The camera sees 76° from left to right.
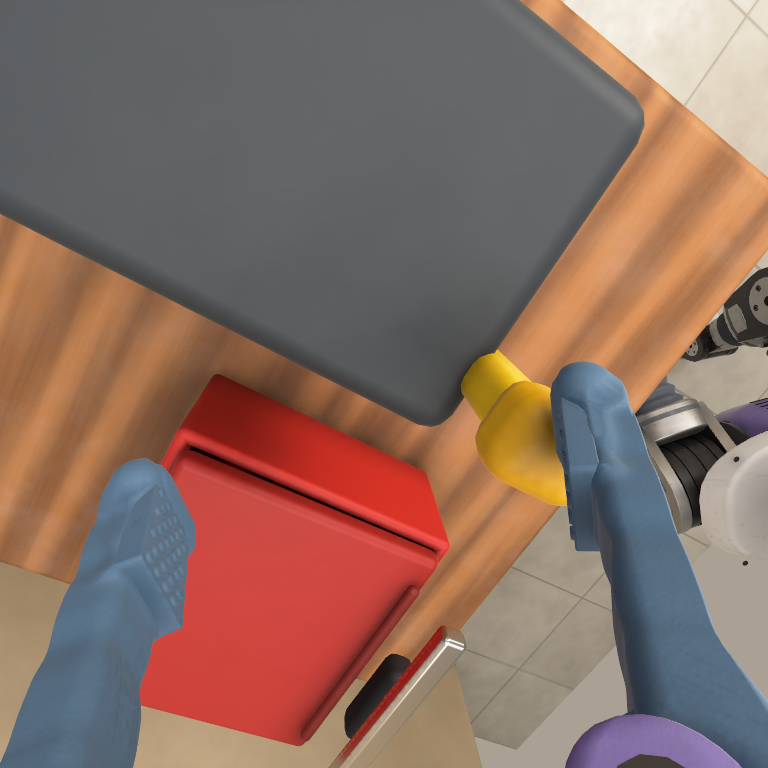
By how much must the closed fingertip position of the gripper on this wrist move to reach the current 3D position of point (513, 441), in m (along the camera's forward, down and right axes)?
(0.001, -0.003, 0.041)

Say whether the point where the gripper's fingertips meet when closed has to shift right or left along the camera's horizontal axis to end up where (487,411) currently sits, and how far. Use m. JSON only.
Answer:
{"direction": "right", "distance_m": 0.040}

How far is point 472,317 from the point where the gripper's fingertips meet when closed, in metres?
0.07

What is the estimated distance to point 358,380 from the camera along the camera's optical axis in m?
0.18

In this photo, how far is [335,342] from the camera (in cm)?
17.8

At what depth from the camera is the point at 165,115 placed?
14.7cm

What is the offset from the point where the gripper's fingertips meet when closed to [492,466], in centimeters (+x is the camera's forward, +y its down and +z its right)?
(0.5, 0.4, 3.6)

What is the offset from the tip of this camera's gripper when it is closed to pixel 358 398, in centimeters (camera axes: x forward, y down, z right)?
(27.0, -0.7, -1.5)

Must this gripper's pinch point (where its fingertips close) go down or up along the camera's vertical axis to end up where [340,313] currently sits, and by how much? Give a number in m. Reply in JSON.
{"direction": "up", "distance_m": 0.044}

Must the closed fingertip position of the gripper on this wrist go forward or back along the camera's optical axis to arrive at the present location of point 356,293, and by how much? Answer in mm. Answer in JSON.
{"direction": "forward", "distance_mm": 37}

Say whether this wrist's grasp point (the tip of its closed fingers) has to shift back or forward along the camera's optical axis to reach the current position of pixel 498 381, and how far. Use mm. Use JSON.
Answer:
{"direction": "forward", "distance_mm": 31}

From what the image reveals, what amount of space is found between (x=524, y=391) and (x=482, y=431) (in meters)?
0.02

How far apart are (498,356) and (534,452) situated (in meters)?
0.06

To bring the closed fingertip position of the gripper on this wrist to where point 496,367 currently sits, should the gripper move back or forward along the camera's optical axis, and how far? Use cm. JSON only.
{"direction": "forward", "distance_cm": 4.0}

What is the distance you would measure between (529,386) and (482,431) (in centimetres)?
1.9

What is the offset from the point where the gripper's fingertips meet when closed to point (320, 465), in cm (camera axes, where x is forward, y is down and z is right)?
(20.8, 3.8, -3.9)

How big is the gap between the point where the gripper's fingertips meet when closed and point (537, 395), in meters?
0.05

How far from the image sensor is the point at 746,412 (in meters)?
0.79

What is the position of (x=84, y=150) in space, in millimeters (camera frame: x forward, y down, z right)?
(148, -70, -90)

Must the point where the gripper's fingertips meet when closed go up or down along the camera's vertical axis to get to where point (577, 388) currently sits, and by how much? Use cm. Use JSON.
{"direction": "up", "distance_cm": 1.8}
